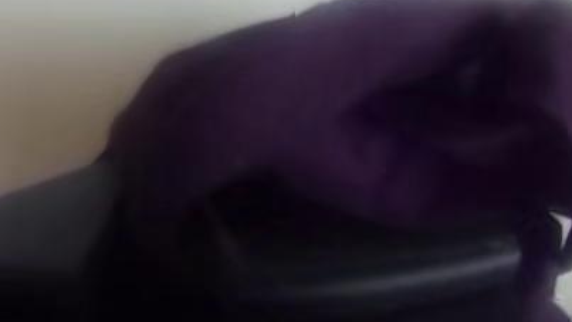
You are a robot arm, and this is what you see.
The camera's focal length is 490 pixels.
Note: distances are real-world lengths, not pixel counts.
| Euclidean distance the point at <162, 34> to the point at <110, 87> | 4.8 centimetres |
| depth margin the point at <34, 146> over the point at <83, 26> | 4.0 centimetres |
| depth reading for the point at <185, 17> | 27.1 centimetres |
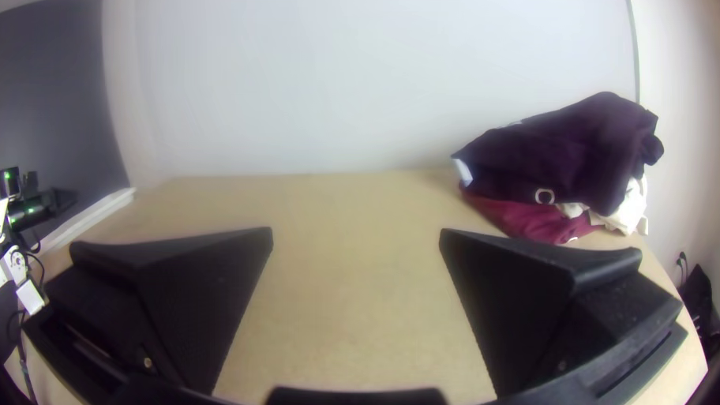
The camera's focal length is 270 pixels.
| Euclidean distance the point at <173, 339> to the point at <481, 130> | 68.1 centimetres |
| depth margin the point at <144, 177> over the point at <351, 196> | 69.0 centimetres |
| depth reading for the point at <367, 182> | 54.8 centimetres |
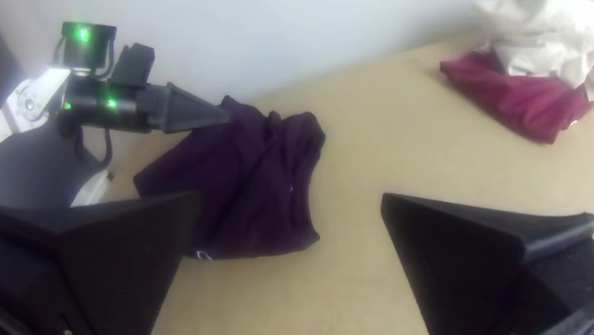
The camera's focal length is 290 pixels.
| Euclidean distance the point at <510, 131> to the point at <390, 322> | 24.3 centimetres |
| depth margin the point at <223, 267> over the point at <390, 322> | 14.0 centimetres |
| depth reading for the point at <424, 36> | 55.8 centimetres |
